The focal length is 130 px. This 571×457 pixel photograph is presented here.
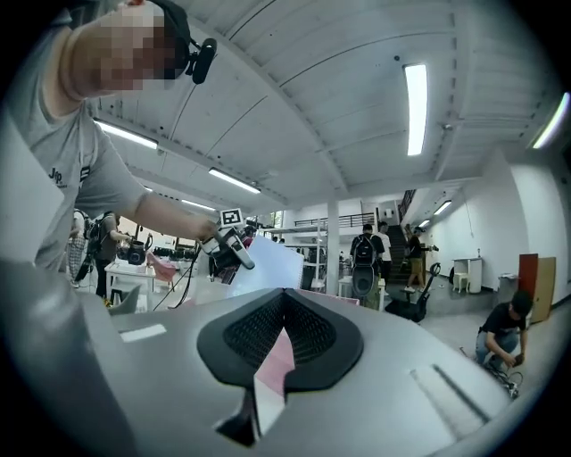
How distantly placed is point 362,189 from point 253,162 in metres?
2.515

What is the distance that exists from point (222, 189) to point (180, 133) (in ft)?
7.067

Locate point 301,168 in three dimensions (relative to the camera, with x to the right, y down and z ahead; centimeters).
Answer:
(28.9, -111.0, 264.2)

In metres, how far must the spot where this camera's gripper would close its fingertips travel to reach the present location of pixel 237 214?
0.332

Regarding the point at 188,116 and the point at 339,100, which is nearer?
the point at 339,100

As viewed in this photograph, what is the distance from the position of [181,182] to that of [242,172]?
6.833 feet

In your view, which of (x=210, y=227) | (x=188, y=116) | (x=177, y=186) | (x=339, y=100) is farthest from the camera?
(x=177, y=186)

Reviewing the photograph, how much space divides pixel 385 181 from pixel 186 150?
4166 mm

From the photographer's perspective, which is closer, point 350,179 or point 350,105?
point 350,105

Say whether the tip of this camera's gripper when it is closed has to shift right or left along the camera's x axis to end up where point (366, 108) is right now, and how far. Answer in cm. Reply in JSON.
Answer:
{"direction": "right", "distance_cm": 97.3}

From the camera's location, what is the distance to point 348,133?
1655mm

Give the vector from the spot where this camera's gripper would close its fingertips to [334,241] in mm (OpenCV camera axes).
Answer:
(1117, 389, 2964)

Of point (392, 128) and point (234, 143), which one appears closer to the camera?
point (392, 128)

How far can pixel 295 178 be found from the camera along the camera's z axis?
120.12 inches

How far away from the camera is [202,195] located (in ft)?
12.895

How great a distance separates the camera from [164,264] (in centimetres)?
251.0

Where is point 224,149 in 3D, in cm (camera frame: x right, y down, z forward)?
(-113.1, -132.3, 214.8)

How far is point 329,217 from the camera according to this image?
3.259m

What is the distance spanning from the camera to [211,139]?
188.6 centimetres

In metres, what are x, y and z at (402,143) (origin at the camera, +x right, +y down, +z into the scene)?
(1.816, -1.245, 1.548)

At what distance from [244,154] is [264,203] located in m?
2.389

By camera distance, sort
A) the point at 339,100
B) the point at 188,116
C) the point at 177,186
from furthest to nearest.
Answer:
the point at 177,186
the point at 188,116
the point at 339,100

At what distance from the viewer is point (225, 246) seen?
364mm

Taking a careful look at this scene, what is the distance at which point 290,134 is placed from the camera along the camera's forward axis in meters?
1.807

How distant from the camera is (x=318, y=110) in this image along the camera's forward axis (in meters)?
1.373

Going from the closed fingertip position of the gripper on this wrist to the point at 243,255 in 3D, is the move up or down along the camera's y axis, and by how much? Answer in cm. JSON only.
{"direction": "down", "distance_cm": 3.6}

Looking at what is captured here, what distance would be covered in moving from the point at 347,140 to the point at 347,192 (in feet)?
4.568
